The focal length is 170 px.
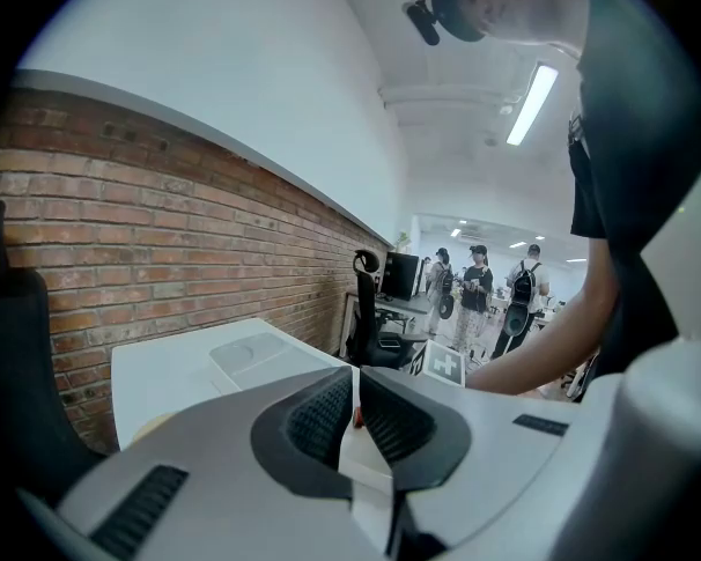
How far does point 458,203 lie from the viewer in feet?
8.619

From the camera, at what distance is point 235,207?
0.617 m

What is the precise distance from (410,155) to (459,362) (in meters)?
3.567

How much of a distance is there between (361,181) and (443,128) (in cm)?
189.2

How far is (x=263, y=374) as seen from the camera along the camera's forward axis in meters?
0.322

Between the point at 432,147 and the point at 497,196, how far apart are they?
4.683 feet

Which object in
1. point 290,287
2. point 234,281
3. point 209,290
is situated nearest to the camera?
point 209,290

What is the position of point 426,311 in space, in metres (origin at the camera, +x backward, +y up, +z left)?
(-1.518, -0.290, -0.697)

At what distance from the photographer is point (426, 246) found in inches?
152.41

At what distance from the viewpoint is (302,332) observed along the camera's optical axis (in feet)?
4.019

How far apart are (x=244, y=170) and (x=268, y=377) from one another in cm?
77.4

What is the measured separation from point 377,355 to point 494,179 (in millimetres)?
3463

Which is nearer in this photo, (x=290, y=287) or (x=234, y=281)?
(x=234, y=281)

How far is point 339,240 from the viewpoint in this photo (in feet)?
4.724

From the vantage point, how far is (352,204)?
1249mm

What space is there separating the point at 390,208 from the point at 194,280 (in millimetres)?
2238

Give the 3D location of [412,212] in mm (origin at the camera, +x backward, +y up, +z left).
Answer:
(-2955, 1248, -1128)

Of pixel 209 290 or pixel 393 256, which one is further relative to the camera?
pixel 393 256

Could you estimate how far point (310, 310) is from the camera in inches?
49.84

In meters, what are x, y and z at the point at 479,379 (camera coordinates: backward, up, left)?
(-0.222, -0.163, -0.208)

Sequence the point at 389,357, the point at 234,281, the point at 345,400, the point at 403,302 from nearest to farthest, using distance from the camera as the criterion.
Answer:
the point at 345,400, the point at 234,281, the point at 389,357, the point at 403,302

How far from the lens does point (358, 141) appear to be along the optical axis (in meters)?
1.118

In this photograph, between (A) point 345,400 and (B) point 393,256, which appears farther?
(B) point 393,256
